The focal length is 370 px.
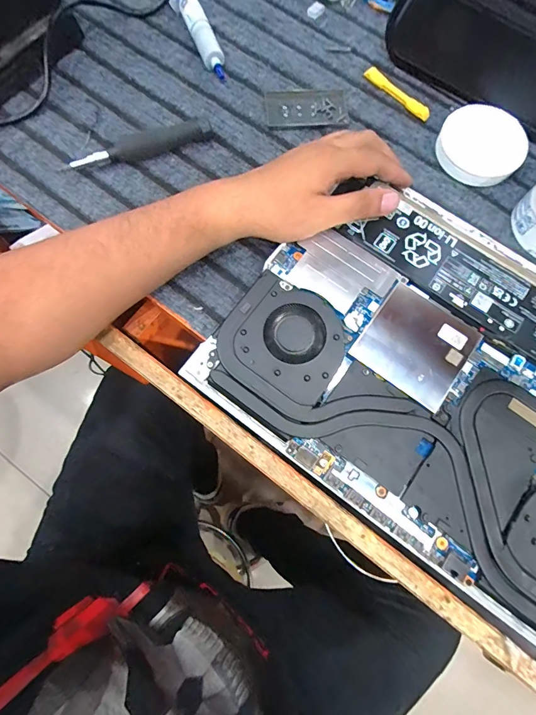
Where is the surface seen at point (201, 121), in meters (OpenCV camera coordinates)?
(-0.062, -0.216, 0.339)

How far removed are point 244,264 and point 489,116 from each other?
269 mm

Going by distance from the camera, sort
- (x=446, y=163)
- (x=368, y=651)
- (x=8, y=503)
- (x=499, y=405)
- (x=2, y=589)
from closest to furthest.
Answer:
(x=2, y=589) → (x=499, y=405) → (x=446, y=163) → (x=368, y=651) → (x=8, y=503)

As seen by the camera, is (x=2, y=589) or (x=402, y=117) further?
(x=402, y=117)

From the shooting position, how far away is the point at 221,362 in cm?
28.3

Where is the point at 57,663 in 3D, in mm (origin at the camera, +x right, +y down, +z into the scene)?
(-122, 177, 214)

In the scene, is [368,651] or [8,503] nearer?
[368,651]

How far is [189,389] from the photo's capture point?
0.994ft

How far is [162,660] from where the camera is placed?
0.925 ft

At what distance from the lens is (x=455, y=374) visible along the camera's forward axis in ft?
0.92

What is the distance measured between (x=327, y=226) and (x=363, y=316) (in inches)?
3.02

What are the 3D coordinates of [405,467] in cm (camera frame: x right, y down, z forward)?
(9.9, 8.0, 26.6)

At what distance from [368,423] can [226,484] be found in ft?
2.65

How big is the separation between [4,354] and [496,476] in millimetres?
361

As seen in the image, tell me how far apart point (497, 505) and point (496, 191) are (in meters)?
0.28

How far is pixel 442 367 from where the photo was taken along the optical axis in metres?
0.28

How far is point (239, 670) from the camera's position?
0.993ft

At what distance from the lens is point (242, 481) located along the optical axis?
998 millimetres

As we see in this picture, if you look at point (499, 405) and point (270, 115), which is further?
point (270, 115)

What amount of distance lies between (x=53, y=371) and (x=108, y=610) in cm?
85.1

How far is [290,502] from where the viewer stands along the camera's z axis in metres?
0.94

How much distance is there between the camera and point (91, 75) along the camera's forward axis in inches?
14.81

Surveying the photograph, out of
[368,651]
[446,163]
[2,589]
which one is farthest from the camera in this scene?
[368,651]
